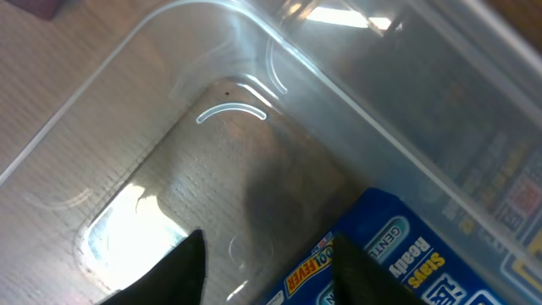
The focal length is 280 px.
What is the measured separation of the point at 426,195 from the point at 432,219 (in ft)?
0.04

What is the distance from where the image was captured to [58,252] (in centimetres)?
12.5

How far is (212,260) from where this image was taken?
0.13m

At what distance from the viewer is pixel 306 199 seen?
0.430 feet

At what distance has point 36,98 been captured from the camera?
0.12m

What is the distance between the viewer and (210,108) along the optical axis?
0.412 feet

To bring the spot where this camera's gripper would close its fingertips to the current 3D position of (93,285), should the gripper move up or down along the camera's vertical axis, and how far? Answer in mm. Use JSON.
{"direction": "down", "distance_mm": 28}

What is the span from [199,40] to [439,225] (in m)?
0.15

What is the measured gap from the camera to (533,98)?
13.4 cm

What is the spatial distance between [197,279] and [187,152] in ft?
0.20

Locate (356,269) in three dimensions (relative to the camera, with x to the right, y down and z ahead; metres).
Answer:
(0.022, 0.030, 0.069)

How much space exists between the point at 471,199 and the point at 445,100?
51 millimetres

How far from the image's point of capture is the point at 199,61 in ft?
0.41

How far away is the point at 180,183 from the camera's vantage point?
0.13 meters

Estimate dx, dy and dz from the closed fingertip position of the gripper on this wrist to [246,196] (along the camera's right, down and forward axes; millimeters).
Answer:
(-10, -14, 34)

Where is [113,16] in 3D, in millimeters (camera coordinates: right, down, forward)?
(-68, -60, 121)

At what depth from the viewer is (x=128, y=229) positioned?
12.7 centimetres

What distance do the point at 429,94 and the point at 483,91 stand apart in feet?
0.09

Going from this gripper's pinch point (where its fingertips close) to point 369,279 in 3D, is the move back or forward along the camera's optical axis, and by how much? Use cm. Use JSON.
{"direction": "back", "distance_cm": 3.1}

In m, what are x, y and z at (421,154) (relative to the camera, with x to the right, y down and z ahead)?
(0.074, 0.002, 0.133)

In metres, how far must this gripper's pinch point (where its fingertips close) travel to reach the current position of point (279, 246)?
0.04

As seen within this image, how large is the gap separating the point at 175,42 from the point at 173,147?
0.155ft
